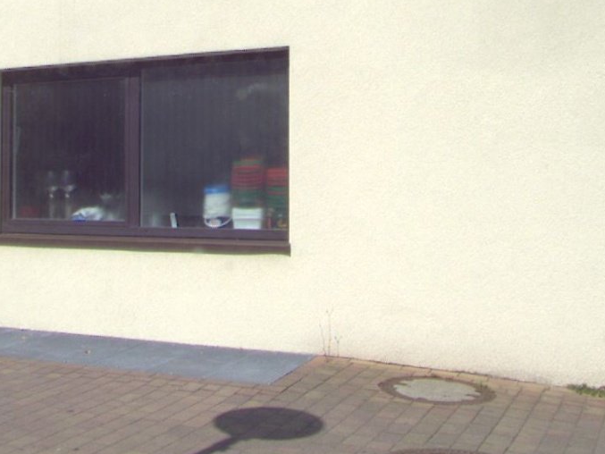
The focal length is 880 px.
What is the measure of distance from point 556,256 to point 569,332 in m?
0.48

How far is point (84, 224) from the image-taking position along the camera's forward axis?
7.64 meters

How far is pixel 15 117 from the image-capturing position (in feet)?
26.1

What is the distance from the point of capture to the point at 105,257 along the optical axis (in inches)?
295

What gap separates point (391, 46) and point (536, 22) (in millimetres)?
1000

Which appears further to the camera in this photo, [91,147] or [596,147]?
[91,147]

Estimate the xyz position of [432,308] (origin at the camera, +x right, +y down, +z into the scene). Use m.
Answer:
(0.90, 0.56, 6.57)

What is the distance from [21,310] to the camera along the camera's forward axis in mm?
7817

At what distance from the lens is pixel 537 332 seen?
637cm

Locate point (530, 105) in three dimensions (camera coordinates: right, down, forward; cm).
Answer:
(155, -82, 635)

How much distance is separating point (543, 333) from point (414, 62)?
2.03 meters

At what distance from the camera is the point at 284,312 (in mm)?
6968

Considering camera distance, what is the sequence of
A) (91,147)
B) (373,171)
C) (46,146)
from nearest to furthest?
(373,171) < (46,146) < (91,147)

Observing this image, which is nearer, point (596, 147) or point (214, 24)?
point (596, 147)

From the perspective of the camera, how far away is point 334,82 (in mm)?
6761

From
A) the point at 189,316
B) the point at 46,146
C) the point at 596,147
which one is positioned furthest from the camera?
the point at 46,146

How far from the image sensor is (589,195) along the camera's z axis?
6240 mm

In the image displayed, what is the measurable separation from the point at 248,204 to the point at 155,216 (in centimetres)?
114

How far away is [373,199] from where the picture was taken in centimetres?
672

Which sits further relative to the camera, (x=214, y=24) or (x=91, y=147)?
(x=91, y=147)

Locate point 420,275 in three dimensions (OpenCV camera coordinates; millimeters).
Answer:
(829, 334, 6594)

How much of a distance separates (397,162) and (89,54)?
2.87 meters

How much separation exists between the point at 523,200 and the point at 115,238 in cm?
334
